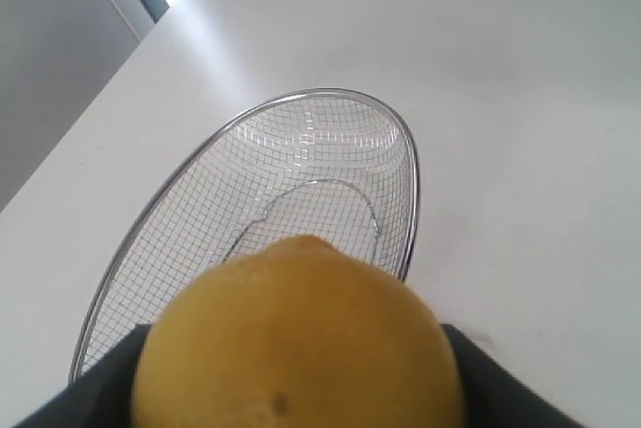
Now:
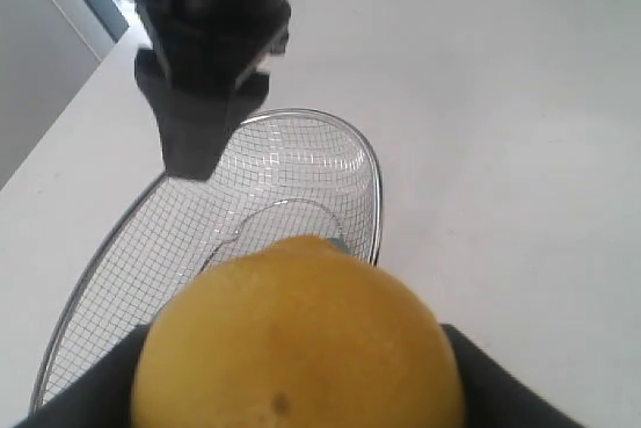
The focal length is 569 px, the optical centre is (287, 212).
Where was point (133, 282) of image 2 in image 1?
[166, 260]
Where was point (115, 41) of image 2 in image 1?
[155, 21]
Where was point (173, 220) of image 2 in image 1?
[203, 200]
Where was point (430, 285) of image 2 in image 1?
[460, 269]
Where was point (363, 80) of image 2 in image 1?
[398, 59]
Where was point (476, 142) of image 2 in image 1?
[514, 122]
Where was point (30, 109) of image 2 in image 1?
[71, 90]
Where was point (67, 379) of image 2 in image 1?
[102, 352]
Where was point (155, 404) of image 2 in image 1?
on the gripper
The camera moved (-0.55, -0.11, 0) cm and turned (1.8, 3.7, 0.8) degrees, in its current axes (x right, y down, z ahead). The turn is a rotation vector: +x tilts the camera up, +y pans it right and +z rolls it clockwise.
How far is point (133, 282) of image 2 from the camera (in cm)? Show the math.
In image 1: (166, 260)
Lens distortion: small
Corrected for the turn = (166, 260) rotated by (-1.8, -3.7, -0.8) degrees = (127, 281)
Shift in x = 127 - 133 = -6 px, too small to triangulate
Depth by eye: about 44.7 cm
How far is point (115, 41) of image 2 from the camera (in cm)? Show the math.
In image 1: (155, 21)
Lens distortion: small
Corrected for the turn = (155, 21) rotated by (-1.8, -3.7, -0.8) degrees = (115, 40)
Shift in y = 40 - 41 = -1 px, too small to triangulate
Depth by eye: about 113.4 cm
